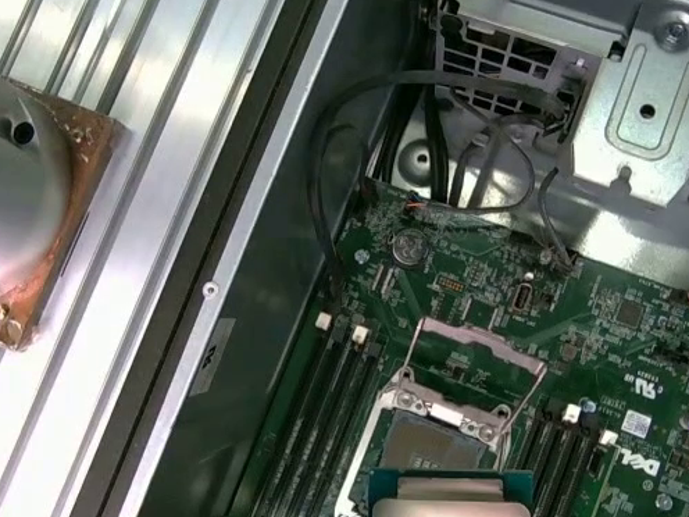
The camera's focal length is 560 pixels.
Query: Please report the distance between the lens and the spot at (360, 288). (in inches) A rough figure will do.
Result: 12 in
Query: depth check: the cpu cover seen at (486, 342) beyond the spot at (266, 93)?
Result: yep
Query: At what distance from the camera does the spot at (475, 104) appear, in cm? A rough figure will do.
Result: 32 cm
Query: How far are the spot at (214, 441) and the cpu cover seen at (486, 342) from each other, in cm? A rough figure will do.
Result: 13 cm
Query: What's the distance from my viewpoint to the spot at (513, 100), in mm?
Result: 299 mm
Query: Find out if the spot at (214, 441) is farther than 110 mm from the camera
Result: yep
